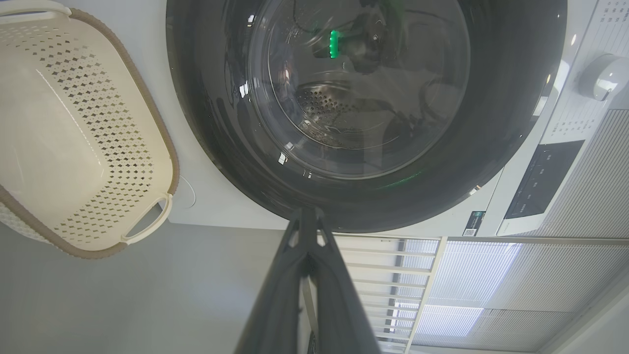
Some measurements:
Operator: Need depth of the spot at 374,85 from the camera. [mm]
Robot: 321 mm
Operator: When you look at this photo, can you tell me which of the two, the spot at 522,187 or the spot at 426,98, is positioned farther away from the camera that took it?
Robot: The spot at 522,187
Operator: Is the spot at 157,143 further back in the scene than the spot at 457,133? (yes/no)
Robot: Yes
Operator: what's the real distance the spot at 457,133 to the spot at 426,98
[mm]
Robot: 62 mm
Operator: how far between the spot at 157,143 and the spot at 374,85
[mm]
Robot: 367 mm
